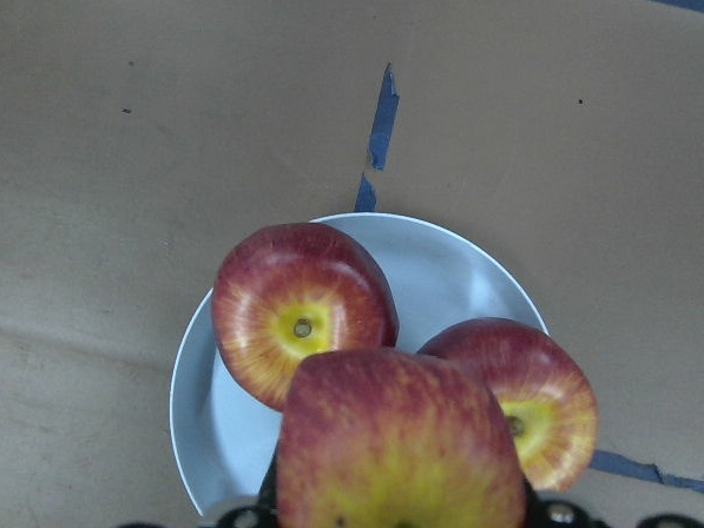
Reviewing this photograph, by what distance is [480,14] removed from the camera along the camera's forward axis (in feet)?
0.90

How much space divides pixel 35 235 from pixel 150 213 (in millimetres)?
59

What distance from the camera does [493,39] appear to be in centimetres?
27.5

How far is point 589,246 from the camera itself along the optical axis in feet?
0.90

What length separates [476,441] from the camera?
4.46 inches

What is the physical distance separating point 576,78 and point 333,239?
0.16 m

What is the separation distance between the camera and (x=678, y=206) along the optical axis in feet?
0.90

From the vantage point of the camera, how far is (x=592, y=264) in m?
0.27

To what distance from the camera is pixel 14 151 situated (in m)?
0.28

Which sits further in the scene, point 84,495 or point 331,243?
point 84,495

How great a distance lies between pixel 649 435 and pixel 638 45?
0.20 meters

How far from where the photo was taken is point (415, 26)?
275 millimetres

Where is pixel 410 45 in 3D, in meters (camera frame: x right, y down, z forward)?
(0.029, -0.110, 0.275)

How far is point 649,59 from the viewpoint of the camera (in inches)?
10.82

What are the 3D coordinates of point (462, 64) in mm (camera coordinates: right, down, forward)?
(55, -100, 275)

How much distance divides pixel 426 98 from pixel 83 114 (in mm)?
173

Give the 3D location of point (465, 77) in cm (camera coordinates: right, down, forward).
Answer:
(5.7, -9.3, 27.5)

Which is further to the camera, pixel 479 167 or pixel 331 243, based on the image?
pixel 479 167

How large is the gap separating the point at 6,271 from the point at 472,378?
9.83 inches

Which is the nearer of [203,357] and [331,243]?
[331,243]

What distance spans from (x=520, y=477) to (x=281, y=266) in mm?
117
